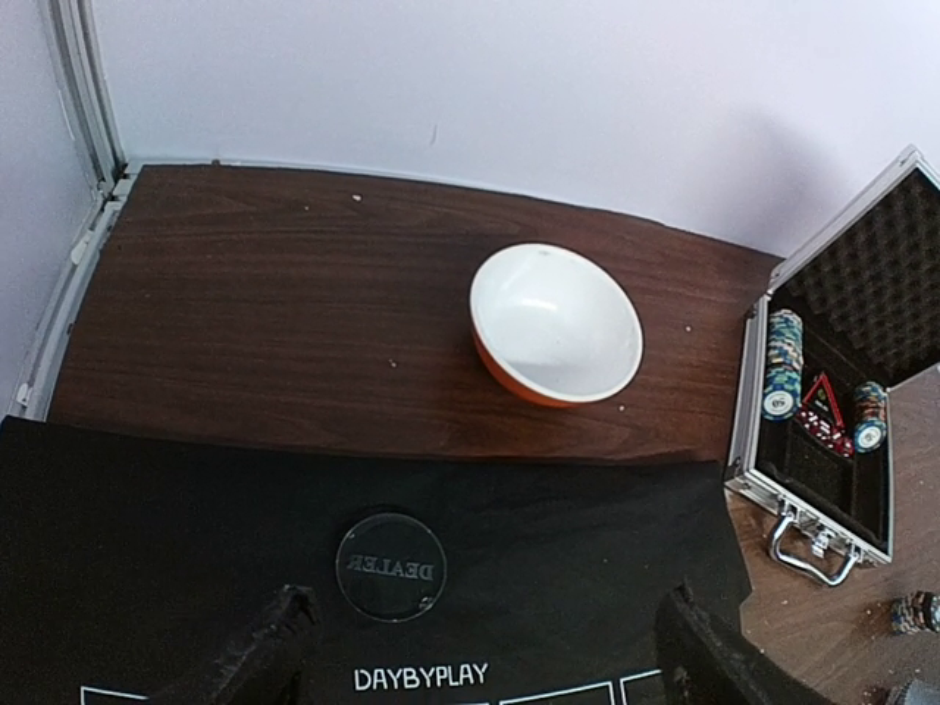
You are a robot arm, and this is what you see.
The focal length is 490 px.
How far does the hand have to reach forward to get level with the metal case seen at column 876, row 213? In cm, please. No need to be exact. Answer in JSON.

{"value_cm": 28}

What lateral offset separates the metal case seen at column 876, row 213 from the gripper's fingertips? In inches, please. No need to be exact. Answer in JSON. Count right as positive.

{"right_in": 13}

